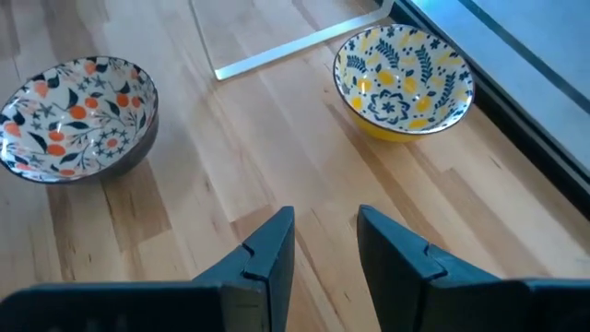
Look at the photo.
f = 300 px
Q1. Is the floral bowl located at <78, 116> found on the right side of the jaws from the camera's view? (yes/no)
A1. No.

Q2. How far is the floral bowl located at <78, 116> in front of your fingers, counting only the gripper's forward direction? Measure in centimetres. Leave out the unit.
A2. 18

